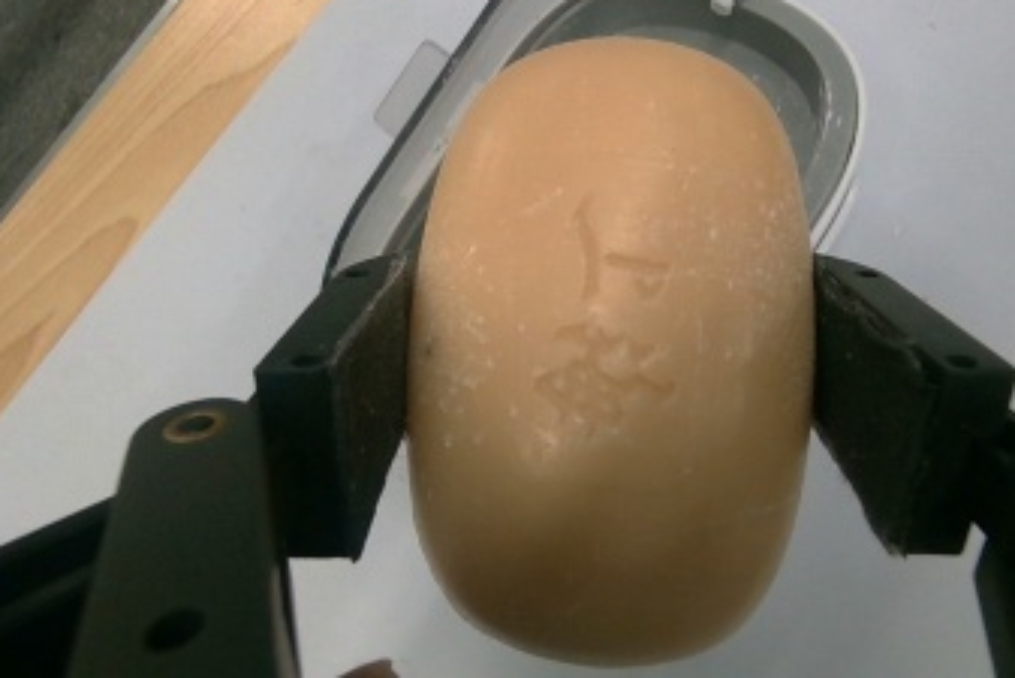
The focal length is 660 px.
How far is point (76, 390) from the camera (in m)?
0.20
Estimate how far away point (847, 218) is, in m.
0.18
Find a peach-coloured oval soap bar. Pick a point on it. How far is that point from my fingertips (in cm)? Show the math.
Where the fingertips would meet: at (592, 288), depth ~ 10.8 cm
Peach-coloured oval soap bar: at (609, 363), depth ~ 7.8 cm
Forward = object depth - fingertip depth = 7.8 - 10.8 = -3.0 cm
Right of the fingertips ~ 0.1 cm
Down from the fingertips ~ 1.0 cm
Distance = sqrt(forward**2 + right**2 + down**2) = sqrt((-3.0)**2 + 0.1**2 + 1.0**2) = 3.2 cm
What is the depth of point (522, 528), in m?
0.08
